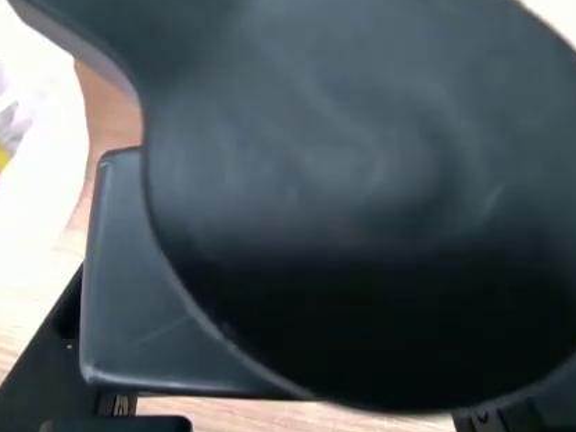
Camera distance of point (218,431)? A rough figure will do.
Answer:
Depth: 0.36m.
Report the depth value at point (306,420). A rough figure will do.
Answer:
The depth is 0.37m.
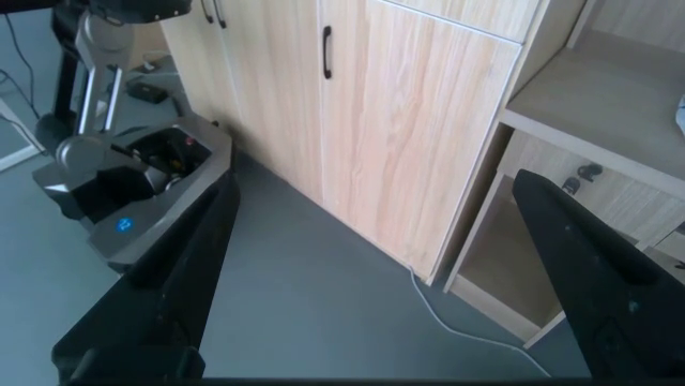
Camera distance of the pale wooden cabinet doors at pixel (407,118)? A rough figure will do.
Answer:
Depth: 0.76m.
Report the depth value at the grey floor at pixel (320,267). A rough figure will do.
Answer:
The depth is 1.13m.
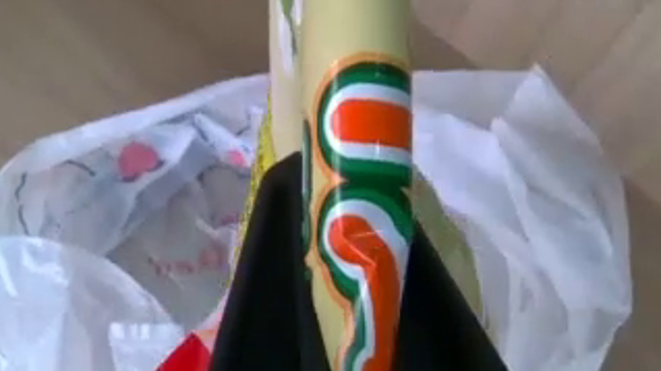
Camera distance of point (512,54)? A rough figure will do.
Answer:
Depth: 0.46m.
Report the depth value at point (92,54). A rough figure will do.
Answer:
The depth is 0.44m.
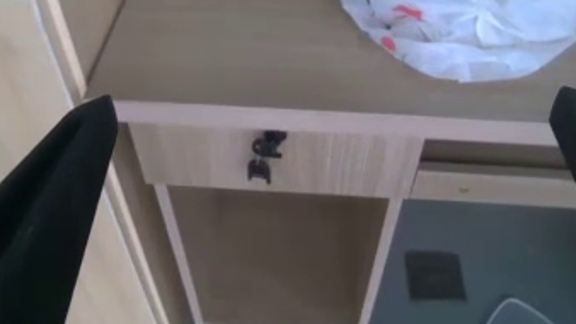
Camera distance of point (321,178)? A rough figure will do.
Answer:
Depth: 0.57m.
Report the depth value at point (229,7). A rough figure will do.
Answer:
The depth is 0.57m.
